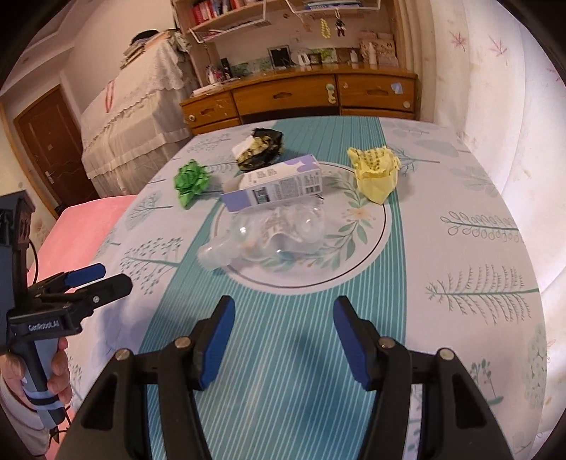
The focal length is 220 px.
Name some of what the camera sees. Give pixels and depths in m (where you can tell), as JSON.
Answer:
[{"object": "black snack wrapper", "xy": [260, 149], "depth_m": 0.276}, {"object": "crushed clear plastic bottle", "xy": [269, 234]}, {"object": "crumpled green paper", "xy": [191, 180], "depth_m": 0.281}, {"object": "crumpled yellow paper", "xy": [376, 170], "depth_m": 0.203}]

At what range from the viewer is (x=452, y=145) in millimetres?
275

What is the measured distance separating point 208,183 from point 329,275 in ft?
0.668

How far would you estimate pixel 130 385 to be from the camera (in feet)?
0.159

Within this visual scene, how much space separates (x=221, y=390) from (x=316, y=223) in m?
0.169

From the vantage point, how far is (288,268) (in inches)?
7.61

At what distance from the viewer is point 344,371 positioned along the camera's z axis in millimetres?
129

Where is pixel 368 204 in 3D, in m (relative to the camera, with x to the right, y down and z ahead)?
(0.093, -0.043, 0.222)

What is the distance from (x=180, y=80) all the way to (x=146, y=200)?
1.123 m

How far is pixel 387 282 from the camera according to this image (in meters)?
0.163

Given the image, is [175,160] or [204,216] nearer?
[204,216]

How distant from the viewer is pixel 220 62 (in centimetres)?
100.6

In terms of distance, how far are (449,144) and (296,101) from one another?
0.737 m

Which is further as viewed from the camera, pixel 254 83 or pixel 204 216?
pixel 254 83

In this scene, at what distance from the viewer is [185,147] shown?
19.20 inches

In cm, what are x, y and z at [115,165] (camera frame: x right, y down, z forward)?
(-131.2, -61.3, 123.1)

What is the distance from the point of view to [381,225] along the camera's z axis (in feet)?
0.658
